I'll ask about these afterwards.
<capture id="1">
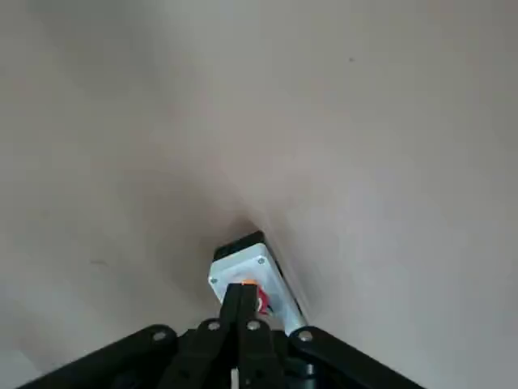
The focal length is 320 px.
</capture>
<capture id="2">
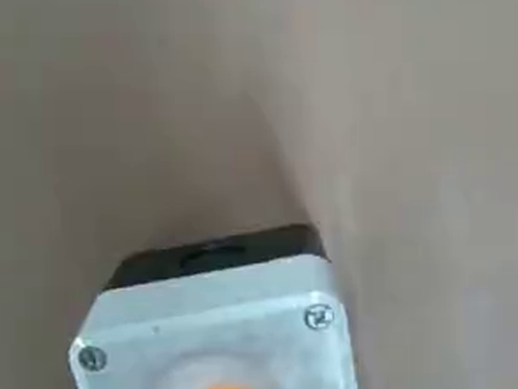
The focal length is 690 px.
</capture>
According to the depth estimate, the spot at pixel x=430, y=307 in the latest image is 23 cm from the camera.
